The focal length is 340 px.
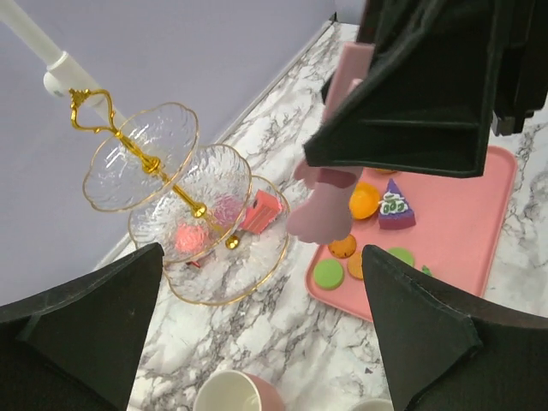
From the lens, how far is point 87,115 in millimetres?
555

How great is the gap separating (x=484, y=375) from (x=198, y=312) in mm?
524

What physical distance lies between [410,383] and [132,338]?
9.2cm

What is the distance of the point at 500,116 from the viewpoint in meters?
0.142

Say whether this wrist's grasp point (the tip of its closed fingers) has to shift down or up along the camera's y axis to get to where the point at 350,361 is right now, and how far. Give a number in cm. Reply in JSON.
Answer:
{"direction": "down", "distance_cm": 17.5}

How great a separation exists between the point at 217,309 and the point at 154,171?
0.246 metres

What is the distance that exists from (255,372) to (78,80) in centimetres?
45.6

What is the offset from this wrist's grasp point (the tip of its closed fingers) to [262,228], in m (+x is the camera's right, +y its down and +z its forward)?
(-0.017, 0.012, 0.414)

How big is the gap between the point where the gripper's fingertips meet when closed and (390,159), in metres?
0.074

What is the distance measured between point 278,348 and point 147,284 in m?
0.377

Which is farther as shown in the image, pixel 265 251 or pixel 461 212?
pixel 265 251

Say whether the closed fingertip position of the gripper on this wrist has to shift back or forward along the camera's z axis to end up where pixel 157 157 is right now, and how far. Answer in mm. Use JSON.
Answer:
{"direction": "forward", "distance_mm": 264}

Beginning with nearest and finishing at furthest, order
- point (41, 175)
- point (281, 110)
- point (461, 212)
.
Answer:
point (461, 212) → point (41, 175) → point (281, 110)

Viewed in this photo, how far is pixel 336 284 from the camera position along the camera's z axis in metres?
0.474

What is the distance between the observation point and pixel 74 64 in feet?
1.388

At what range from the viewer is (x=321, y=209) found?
0.206 meters

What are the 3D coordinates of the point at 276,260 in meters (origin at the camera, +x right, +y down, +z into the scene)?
(-0.001, 0.082, 0.538)

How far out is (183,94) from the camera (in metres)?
0.659

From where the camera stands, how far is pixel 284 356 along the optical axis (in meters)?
0.458

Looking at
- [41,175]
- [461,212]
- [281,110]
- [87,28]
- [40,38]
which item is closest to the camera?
[40,38]

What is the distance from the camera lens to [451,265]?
1.434 ft

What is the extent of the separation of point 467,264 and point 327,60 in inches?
20.93

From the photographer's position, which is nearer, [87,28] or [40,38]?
[40,38]

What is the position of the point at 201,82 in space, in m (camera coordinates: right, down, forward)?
(-0.152, -0.256, 0.674)

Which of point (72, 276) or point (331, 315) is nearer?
point (331, 315)

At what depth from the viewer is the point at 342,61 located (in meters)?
0.194

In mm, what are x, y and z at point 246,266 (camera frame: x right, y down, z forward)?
(-50, 94, 552)
